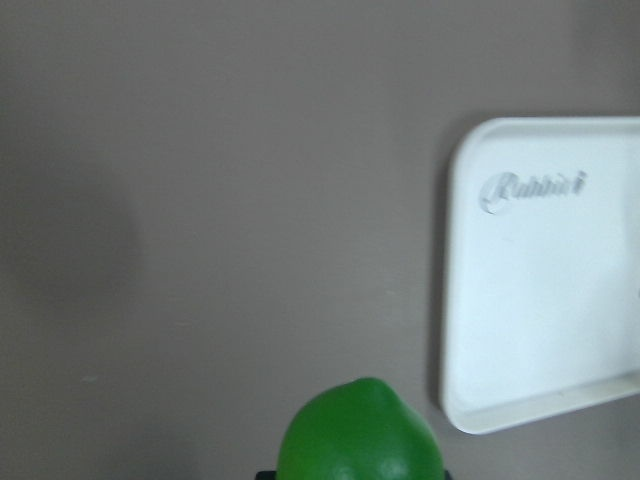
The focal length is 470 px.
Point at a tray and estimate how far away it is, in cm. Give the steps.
Pixel: (540, 299)
Opposite edges: (539, 118), (539, 419)
Apparent size = 419 - 118 = 301 px
Physical size: about 22.2 cm
Distance from the camera = focal length * physical size / apparent size = 470 * 22.2 / 301 = 34.7 cm
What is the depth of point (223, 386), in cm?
26.3
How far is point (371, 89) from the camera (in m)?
0.256
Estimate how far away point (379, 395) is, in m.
0.128
